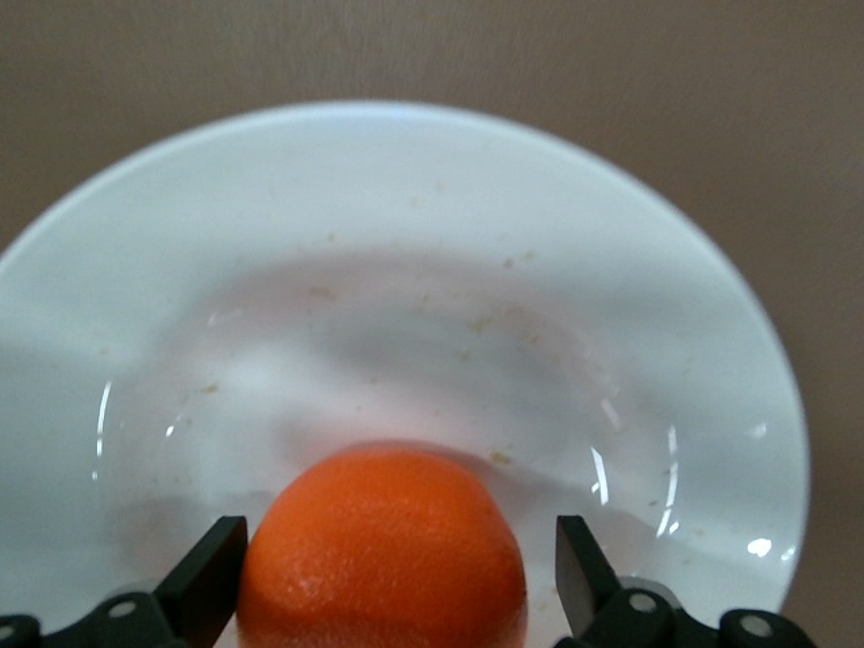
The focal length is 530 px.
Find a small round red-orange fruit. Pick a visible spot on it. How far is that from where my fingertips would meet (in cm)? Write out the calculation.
Where the fingertips would meet: pixel (403, 527), depth ≈ 16.4 cm
Small round red-orange fruit: pixel (382, 546), depth ≈ 11.9 cm
Ahead = object depth - fingertip depth = 11.9 - 16.4 = -4.5 cm
Right of the fingertips ≈ -0.2 cm
Down from the fingertips ≈ -1.3 cm
Distance = √(ahead² + right² + down²) = √((-4.5)² + (-0.2)² + (-1.3)²) = 4.7 cm
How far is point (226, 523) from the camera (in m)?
0.14
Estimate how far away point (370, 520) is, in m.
0.12
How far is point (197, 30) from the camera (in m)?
0.13
